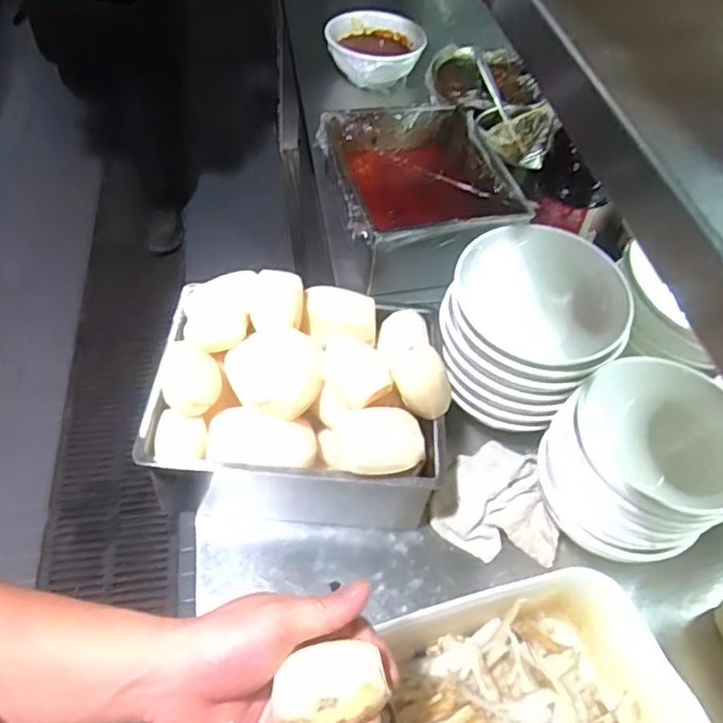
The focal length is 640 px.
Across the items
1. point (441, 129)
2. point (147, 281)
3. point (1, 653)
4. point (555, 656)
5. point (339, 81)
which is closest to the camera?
point (1, 653)

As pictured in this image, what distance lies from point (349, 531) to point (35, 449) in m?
1.36

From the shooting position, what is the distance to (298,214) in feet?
5.15

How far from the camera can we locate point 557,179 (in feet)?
3.06

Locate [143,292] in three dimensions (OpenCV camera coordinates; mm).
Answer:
(-625, -196, 1840)

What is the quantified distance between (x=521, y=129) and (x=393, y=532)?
0.72 m

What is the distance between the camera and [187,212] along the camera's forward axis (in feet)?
6.65

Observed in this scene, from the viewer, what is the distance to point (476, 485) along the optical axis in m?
0.72

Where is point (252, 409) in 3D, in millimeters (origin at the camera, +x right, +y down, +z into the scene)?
(-111, 49, 654)

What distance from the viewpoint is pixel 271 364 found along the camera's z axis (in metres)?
0.66

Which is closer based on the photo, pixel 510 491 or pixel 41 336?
pixel 510 491

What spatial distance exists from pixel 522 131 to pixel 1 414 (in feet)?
5.05

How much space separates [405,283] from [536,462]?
1.091 ft

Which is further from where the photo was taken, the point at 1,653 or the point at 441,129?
the point at 441,129

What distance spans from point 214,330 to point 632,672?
1.688 feet

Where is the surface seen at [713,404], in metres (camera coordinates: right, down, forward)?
(0.357, 0.043, 0.651)

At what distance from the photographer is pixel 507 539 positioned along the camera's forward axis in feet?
2.34

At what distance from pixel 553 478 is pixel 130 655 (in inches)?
18.46

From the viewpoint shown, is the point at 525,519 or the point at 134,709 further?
the point at 525,519

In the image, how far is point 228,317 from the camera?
0.68 meters

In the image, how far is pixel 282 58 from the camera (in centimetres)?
207.5

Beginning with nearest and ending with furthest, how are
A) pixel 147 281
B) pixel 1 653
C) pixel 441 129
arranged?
pixel 1 653 → pixel 441 129 → pixel 147 281

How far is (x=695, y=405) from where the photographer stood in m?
0.66
